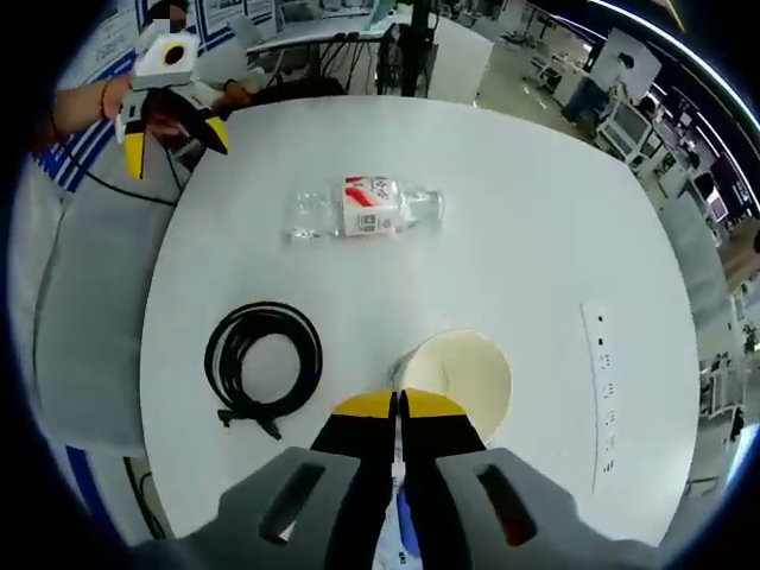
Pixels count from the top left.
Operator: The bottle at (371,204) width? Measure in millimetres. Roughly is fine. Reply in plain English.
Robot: It measures about 60 millimeters.
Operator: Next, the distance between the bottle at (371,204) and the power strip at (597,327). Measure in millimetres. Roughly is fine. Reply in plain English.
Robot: The distance is about 334 millimeters.
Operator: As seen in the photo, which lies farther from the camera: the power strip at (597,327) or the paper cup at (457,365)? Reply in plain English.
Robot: The power strip sits farther back.
